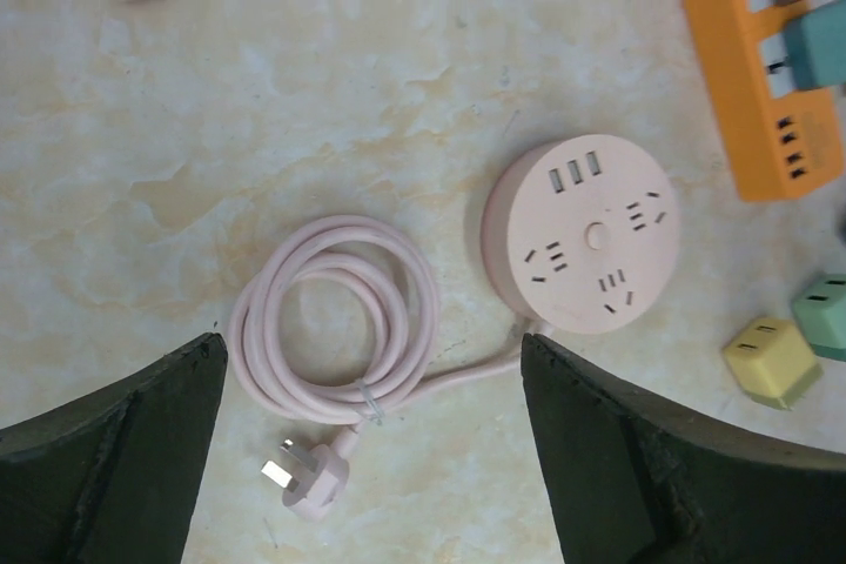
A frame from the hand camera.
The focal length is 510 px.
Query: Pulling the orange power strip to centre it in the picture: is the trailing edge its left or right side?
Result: Right.
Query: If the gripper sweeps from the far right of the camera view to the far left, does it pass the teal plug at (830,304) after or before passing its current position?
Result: Before.
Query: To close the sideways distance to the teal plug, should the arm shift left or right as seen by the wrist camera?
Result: Right.
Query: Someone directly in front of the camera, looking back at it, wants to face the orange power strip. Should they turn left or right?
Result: Left.
